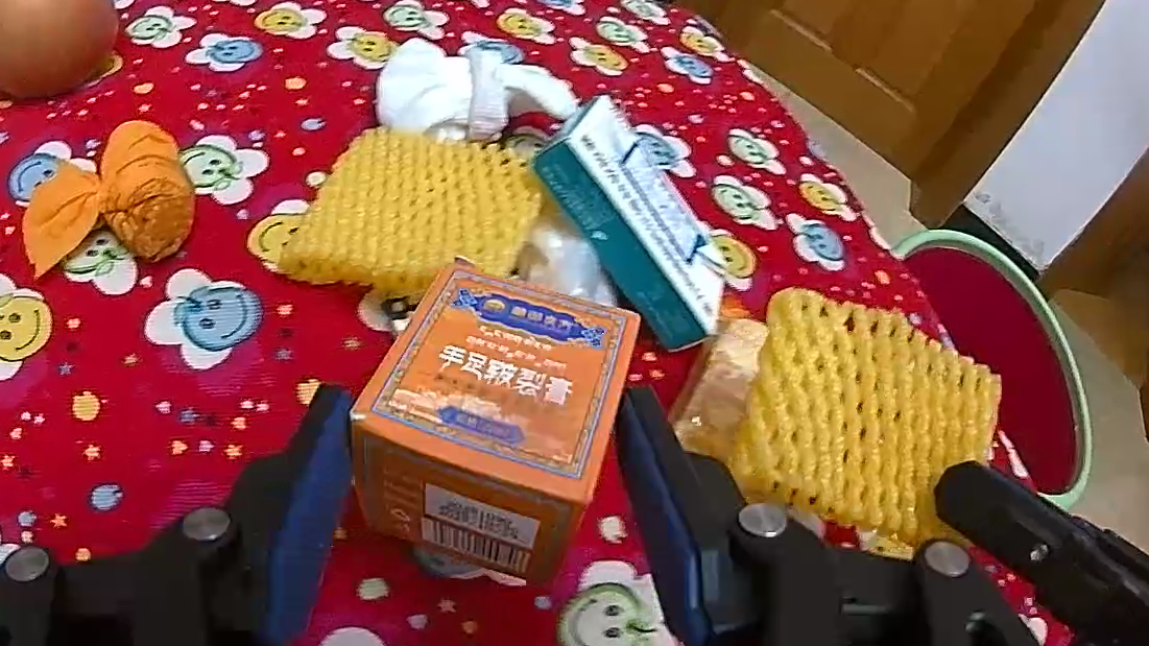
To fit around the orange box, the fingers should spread 1.7 inches.
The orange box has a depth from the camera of 4.2 inches.
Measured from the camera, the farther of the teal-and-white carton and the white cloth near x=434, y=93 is the white cloth.
